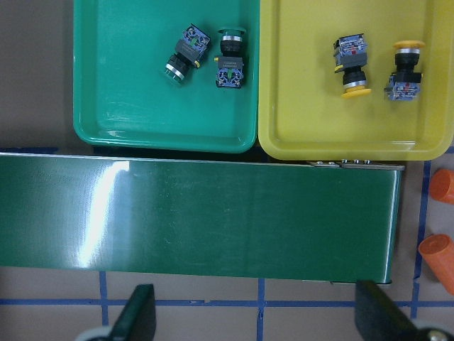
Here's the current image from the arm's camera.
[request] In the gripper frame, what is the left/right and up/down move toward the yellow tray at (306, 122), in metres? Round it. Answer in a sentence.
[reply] It's 0.10m right and 0.09m up in the gripper's frame.
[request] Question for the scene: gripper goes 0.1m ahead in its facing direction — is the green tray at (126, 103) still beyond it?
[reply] yes
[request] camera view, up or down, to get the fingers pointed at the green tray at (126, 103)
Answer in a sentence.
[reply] The gripper should go up.
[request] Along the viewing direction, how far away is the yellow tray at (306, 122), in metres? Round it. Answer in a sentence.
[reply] Its depth is about 0.47m.
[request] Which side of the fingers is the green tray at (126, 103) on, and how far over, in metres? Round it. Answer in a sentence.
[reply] That's 0.16m left.
